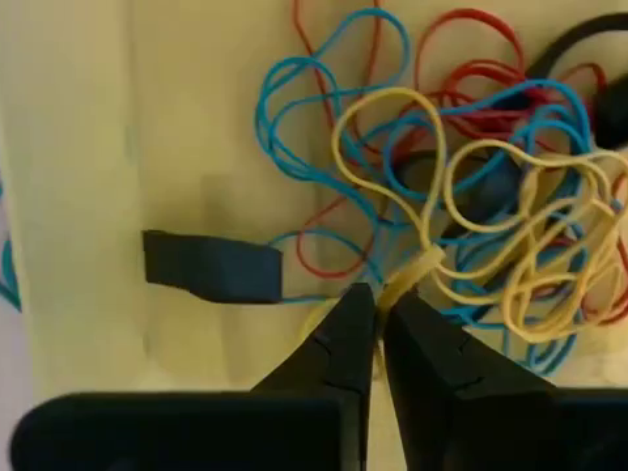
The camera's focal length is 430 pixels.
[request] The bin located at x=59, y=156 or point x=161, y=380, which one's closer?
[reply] It's the bin located at x=59, y=156.
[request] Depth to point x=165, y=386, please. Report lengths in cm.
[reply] About 18.5 cm from the camera.
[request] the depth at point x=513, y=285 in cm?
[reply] It's about 16.0 cm away.
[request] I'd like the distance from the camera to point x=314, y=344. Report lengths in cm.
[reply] Depth: 7.3 cm.
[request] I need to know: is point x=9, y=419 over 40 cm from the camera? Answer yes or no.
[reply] No.
